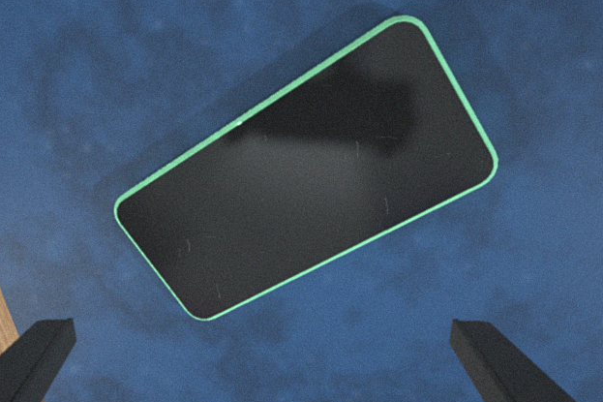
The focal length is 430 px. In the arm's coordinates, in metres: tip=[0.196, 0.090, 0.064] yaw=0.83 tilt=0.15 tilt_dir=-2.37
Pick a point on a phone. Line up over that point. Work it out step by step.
Phone: pixel (311, 172)
Where the gripper would land: (291, 196)
Gap right in the image ≈ 0.009 m
Gap up in the image ≈ 0.011 m
Image right, in the arm's axes = (cos(yaw), sin(yaw)) = (cos(0.83), sin(0.83)) = (0.675, 0.738)
Image up, in the arm's axes = (-sin(yaw), cos(yaw)) = (-0.738, 0.675)
Move = gap right × image right + gap up × image up = 0.009 × (0.675, 0.738) + 0.011 × (-0.738, 0.675) = (-0.002, 0.014) m
Target = tip + move = (0.196, 0.090) + (-0.002, 0.014) = (0.194, 0.104) m
Distance to move = √((-0.002)² + 0.014²) = 0.014 m
Lined up already (within 0.02 m)? 0.014 < 0.02, so yes
